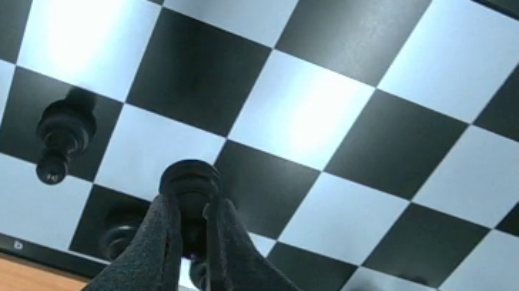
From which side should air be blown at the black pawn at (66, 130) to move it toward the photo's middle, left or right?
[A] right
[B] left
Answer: [B]
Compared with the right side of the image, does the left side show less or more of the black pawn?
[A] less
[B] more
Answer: [B]
